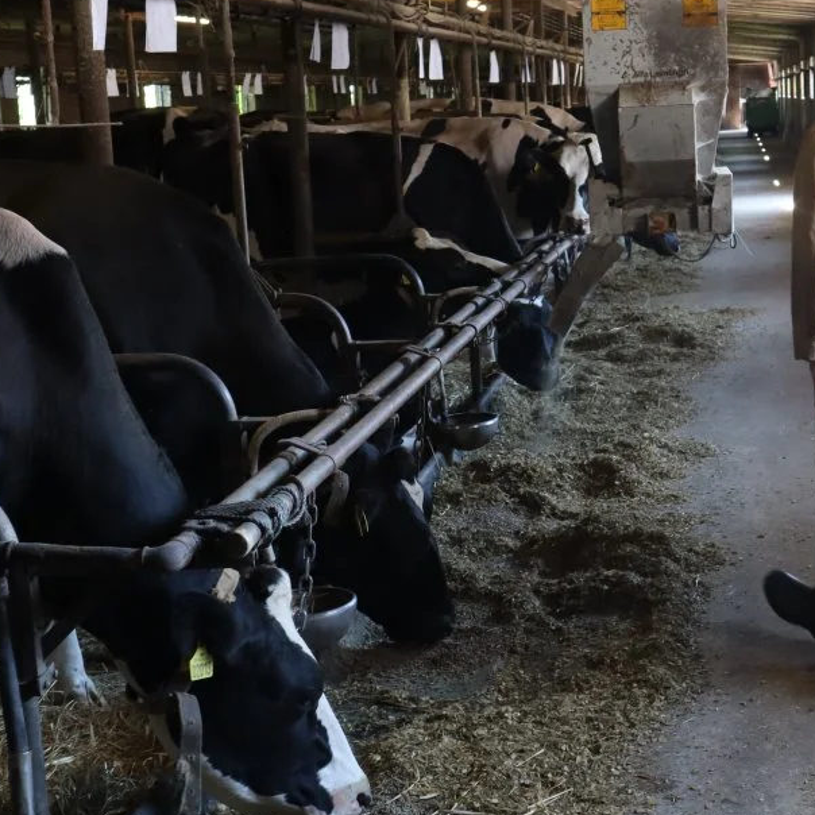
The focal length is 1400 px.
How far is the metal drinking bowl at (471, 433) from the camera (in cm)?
505.1
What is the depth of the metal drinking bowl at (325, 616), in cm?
296.5
